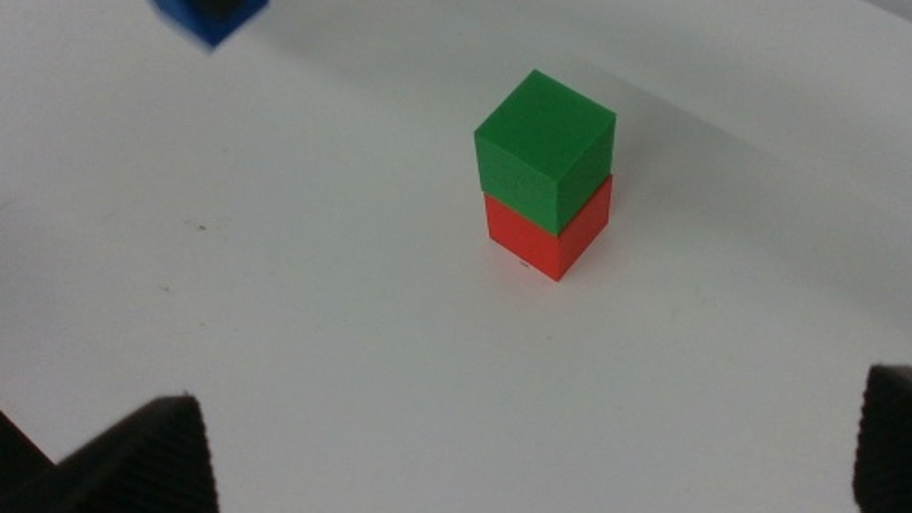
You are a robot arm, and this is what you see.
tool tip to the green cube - 29.1 centimetres
